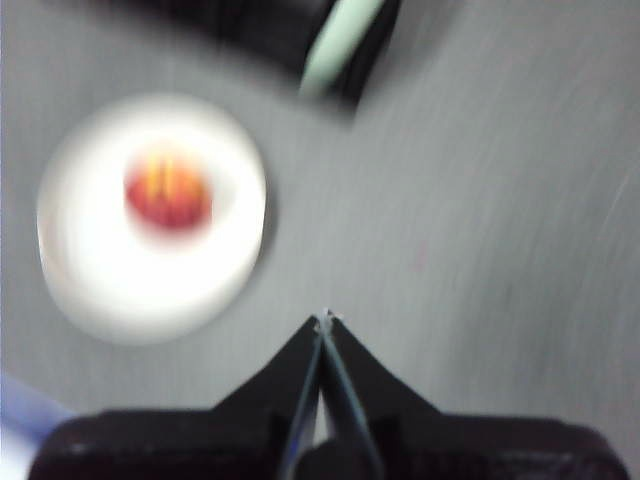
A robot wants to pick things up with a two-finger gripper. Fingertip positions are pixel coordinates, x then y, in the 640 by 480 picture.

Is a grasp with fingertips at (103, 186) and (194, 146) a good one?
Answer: No

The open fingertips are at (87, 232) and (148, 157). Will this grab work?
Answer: No

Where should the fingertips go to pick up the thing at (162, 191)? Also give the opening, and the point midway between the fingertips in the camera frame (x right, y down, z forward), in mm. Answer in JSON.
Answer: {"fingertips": [[126, 230], [218, 185]], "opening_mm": 88, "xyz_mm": [-138, -28, 404]}

